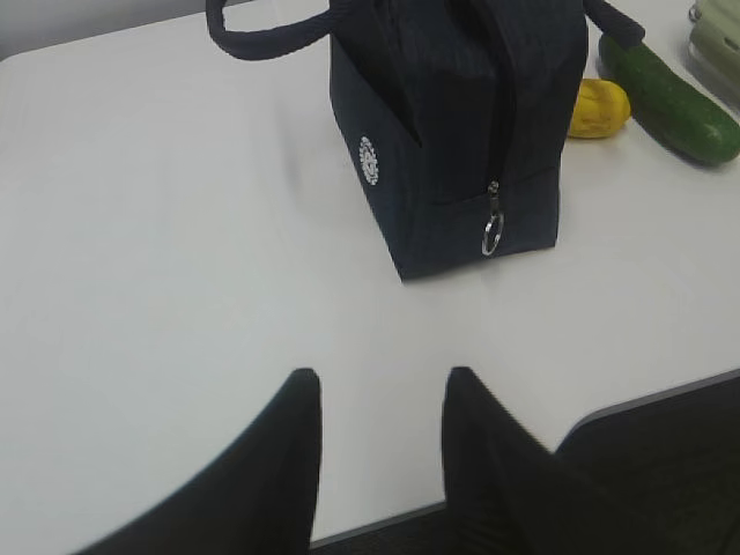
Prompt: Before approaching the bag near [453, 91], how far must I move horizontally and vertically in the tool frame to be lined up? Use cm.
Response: 4.0 centimeters to the right and 4.7 centimeters up

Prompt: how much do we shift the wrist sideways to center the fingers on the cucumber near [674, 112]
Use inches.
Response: 9.4 inches to the right

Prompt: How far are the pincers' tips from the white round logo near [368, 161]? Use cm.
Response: approx. 30.7 centimeters

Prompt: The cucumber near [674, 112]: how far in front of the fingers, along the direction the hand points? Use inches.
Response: approx. 14.5 inches

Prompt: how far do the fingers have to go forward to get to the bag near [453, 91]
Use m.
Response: approx. 0.207 meters

